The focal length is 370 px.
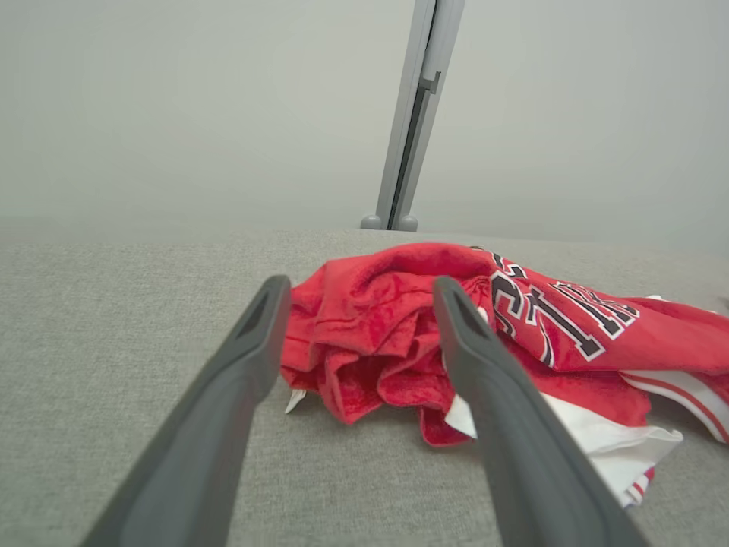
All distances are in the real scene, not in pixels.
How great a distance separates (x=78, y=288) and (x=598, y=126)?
0.828 metres

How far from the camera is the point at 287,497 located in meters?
0.169

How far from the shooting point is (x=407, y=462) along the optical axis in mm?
189

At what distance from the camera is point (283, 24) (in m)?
0.509

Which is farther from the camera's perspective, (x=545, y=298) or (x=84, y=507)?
(x=545, y=298)

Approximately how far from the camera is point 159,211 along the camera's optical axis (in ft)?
2.072

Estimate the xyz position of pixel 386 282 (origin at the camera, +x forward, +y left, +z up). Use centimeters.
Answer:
(18.2, -1.0, -0.4)

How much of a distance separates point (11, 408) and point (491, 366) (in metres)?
0.238

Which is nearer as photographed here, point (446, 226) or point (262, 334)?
point (262, 334)

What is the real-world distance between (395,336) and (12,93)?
0.670m

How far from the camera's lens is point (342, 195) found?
26.62 inches

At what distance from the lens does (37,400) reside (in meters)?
0.189

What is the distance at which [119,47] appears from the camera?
492 mm

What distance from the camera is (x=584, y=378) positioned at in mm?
231

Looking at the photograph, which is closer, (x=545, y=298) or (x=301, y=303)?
(x=301, y=303)

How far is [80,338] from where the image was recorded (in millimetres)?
226

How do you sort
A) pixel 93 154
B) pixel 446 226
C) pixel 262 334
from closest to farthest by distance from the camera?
1. pixel 262 334
2. pixel 93 154
3. pixel 446 226

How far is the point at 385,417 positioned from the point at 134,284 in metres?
0.209

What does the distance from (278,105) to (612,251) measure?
1.722 ft

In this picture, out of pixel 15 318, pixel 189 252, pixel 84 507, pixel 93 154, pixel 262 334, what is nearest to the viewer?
pixel 262 334

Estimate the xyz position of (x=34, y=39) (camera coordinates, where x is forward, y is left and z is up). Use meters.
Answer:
(0.468, 0.445, 0.315)

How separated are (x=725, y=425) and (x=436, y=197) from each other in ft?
1.876

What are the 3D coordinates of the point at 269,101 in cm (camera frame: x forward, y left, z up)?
(56.4, 14.7, 26.7)
